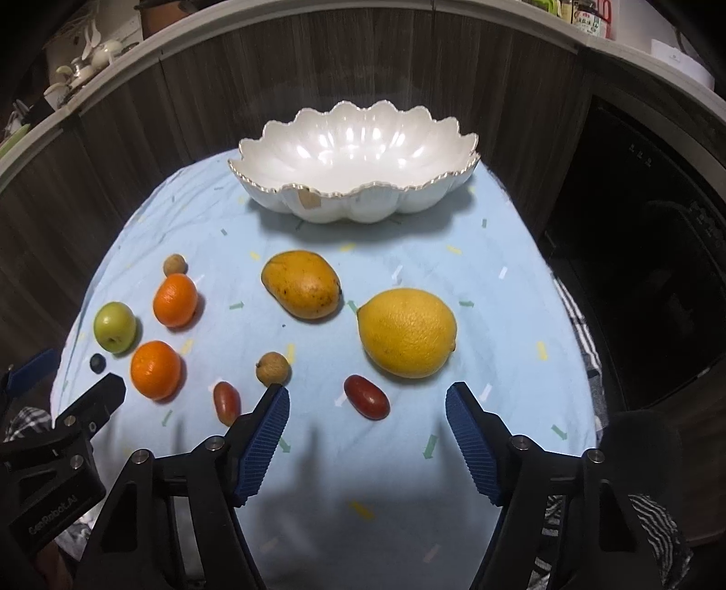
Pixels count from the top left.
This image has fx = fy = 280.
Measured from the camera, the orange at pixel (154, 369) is 15.7 centimeters away.
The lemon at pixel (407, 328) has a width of 5.8 centimeters.
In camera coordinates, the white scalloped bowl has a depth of 34.6 centimeters.
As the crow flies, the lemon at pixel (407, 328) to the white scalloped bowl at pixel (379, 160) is 29.2 centimeters.
